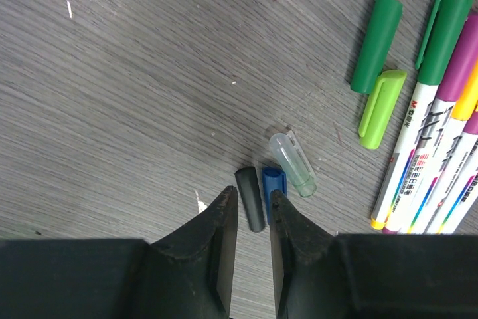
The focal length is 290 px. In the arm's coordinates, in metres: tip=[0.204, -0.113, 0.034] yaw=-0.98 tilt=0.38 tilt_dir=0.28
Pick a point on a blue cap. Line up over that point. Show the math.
Blue cap: pixel (273, 174)
Where the gripper would land: (248, 179)
Offset right in the picture ≈ 0.014 m
Offset up in the picture ≈ 0.003 m
Picture right, in the arm's axes = (cos(yaw), sin(yaw)) = (cos(-0.98), sin(-0.98)) = (0.557, -0.830)
Picture up, in the arm's axes = (-sin(yaw), cos(yaw)) = (0.830, 0.557)
Move = offset right × picture right + offset up × picture up = 0.014 × (0.557, -0.830) + 0.003 × (0.830, 0.557) = (0.010, -0.010) m
Goal = tip + move = (0.204, -0.113) + (0.010, -0.010) = (0.214, -0.123) m
Distance to move = √(0.010² + (-0.010)²) = 0.014 m
Already lined up (within 0.02 m)? 0.014 < 0.02, so yes
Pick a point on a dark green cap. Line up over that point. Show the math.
Dark green cap: pixel (386, 13)
Where the gripper would land: (248, 179)
Offset right in the picture ≈ 0.059 m
Offset up in the picture ≈ 0.084 m
Picture right, in the arm's axes = (cos(yaw), sin(yaw)) = (cos(-0.98), sin(-0.98)) = (0.557, -0.830)
Picture up, in the arm's axes = (-sin(yaw), cos(yaw)) = (0.830, 0.557)
Move = offset right × picture right + offset up × picture up = 0.059 × (0.557, -0.830) + 0.084 × (0.830, 0.557) = (0.103, -0.002) m
Goal = tip + move = (0.204, -0.113) + (0.103, -0.002) = (0.307, -0.115) m
Distance to move = √(0.103² + (-0.002)²) = 0.103 m
Already lined up (within 0.02 m)? 0.103 ≥ 0.02, so no
